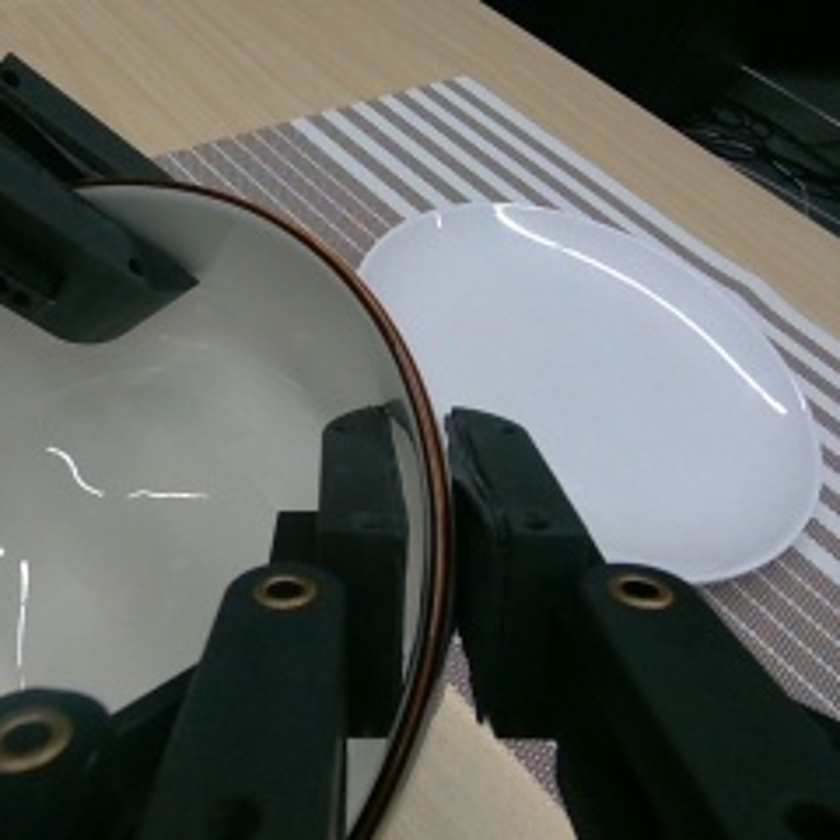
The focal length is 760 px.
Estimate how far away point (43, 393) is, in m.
0.142
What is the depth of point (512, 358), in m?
0.317
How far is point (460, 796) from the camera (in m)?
0.210
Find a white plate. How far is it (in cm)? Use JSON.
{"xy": [572, 334], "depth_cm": 33.5}
